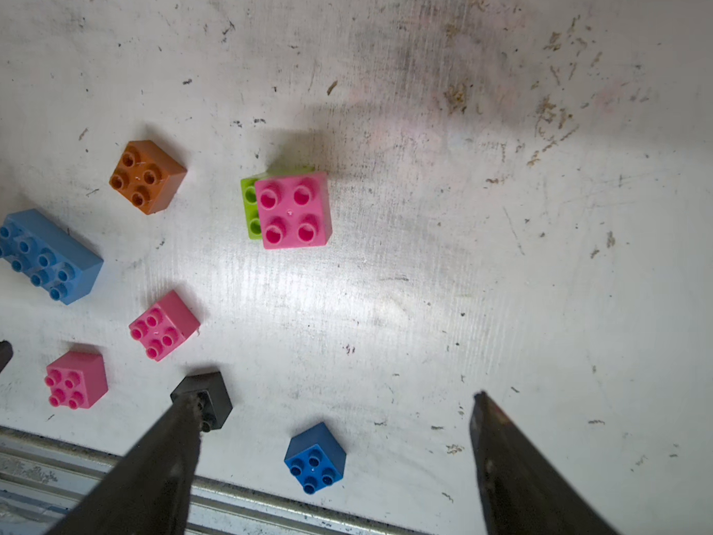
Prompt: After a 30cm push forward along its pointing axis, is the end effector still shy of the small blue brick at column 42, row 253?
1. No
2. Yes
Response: 1. No

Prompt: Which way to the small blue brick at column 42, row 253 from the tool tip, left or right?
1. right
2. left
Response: 2. left

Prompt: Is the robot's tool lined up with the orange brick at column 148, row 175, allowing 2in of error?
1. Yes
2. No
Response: 2. No

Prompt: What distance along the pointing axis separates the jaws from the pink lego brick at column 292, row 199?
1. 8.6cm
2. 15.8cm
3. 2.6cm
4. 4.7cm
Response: 1. 8.6cm

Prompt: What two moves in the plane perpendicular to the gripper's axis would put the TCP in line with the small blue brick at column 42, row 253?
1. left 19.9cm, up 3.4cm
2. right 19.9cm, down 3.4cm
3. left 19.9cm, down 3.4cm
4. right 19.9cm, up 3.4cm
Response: 3. left 19.9cm, down 3.4cm

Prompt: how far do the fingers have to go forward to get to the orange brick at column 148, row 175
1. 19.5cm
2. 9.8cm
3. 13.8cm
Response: 3. 13.8cm

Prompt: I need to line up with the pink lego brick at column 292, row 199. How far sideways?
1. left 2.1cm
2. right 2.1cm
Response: 1. left 2.1cm

